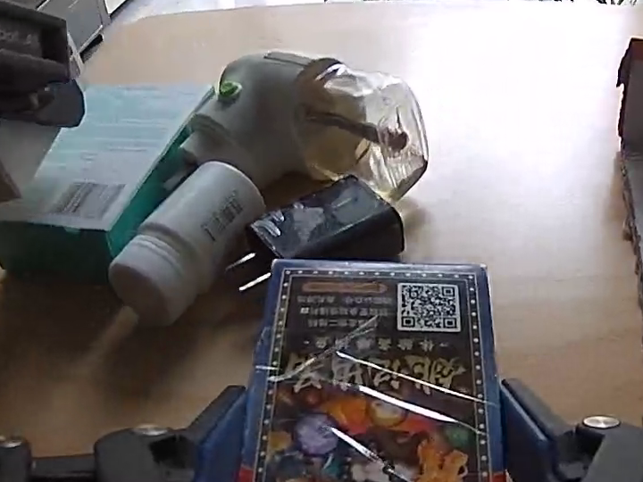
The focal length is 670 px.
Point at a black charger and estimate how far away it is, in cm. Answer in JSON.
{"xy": [331, 225], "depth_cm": 22.3}
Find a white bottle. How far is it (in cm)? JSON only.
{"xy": [188, 238], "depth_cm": 21.6}
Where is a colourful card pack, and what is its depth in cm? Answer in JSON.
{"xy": [371, 417], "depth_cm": 12.1}
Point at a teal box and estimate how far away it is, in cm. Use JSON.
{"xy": [99, 167], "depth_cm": 24.5}
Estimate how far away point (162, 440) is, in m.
0.098
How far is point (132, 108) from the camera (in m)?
0.275
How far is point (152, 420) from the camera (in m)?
0.195
